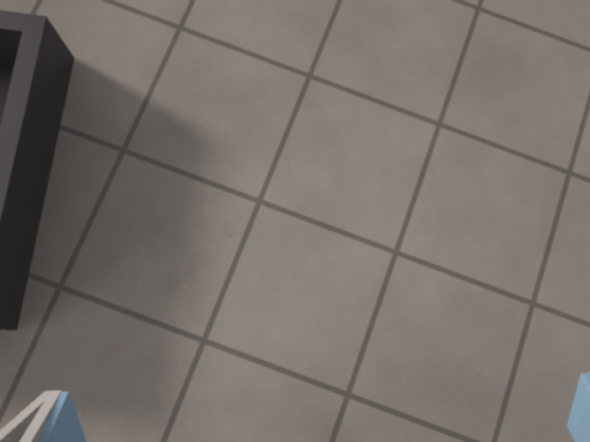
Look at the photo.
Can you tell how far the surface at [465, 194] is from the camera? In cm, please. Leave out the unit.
24.2
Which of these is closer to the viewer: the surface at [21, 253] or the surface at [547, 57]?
surface at [21, 253]
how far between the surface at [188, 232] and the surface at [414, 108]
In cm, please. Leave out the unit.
10.7
